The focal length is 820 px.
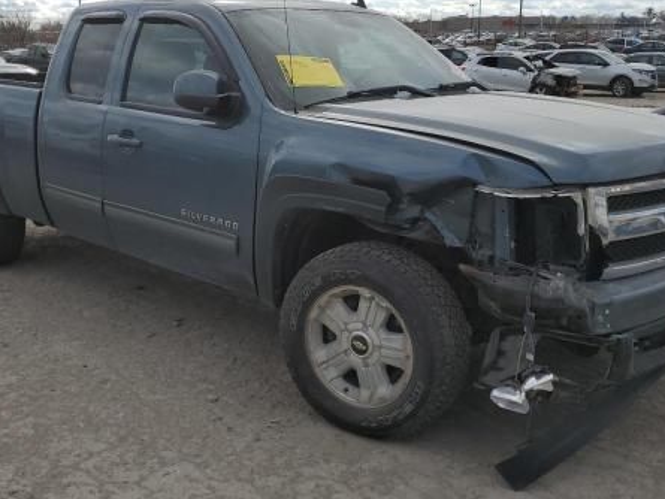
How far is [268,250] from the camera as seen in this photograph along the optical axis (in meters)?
3.74

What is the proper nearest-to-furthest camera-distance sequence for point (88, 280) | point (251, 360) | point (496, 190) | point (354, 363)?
point (496, 190) → point (354, 363) → point (251, 360) → point (88, 280)

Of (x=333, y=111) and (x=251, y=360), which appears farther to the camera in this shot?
(x=251, y=360)

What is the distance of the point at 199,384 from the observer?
161 inches

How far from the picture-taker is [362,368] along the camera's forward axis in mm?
3454

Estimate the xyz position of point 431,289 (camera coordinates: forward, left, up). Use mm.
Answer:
(3175, -378, -151)

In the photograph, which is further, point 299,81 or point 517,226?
point 299,81

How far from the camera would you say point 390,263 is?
3255 millimetres

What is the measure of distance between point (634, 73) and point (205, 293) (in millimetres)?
25058

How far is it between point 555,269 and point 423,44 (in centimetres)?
239

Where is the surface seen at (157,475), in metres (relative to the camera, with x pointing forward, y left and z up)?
(3.25, 0.68, -0.88)

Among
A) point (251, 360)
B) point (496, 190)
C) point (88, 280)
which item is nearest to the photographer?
point (496, 190)

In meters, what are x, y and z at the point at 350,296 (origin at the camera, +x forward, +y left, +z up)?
(3.48, -0.08, -0.20)

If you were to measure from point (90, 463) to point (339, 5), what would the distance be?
297 cm

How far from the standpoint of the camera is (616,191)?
9.89ft

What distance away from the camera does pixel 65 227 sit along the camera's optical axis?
511cm

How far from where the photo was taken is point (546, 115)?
3643mm

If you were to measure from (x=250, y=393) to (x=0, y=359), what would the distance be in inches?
56.3

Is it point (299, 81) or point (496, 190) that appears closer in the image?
point (496, 190)

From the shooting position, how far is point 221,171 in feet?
12.8

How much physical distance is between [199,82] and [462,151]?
132 cm

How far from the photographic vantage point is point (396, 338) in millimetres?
3324

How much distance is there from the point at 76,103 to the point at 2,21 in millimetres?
79299
